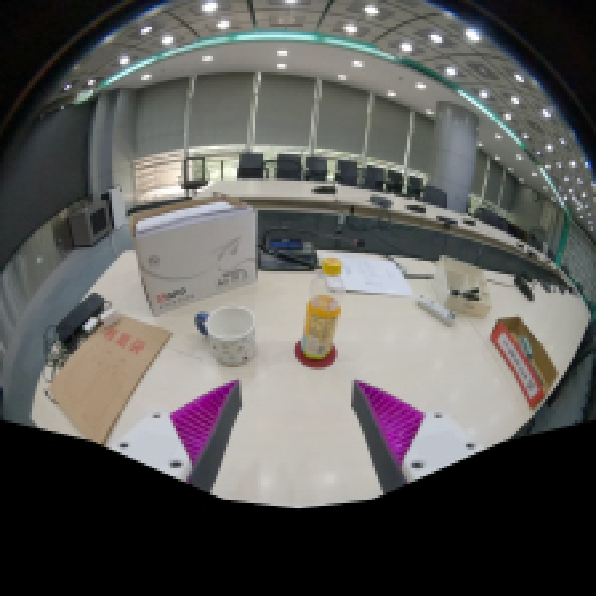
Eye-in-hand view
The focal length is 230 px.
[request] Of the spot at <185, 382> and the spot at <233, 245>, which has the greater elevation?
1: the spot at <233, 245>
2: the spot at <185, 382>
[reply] 1
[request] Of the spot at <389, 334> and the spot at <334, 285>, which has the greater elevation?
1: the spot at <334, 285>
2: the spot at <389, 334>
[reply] 1
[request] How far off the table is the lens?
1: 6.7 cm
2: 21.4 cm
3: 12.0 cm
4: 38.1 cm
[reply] 4
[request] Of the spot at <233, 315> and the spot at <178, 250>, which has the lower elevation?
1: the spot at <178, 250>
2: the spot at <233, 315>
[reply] 2
